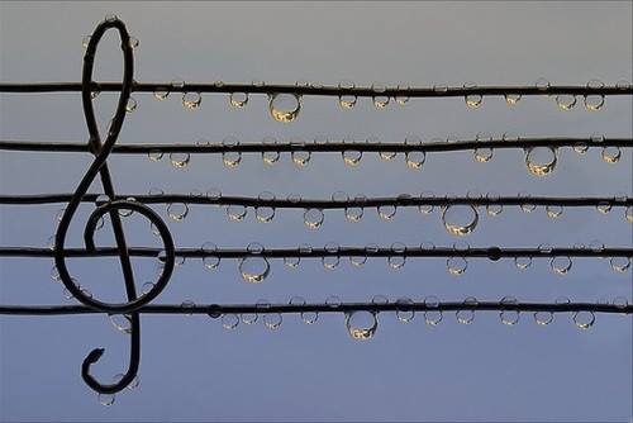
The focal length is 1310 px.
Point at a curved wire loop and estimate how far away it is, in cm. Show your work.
Pixel: (110, 210)
Edges: (105, 20), (115, 390)
Span in pixels = √((115 - 105)² + (390 - 20)²) = 370 px
True span ≈ 4.7 cm
Distance = focal length × true span / span in pixels = 1310 × 4.7 / 370 = 16.6 cm
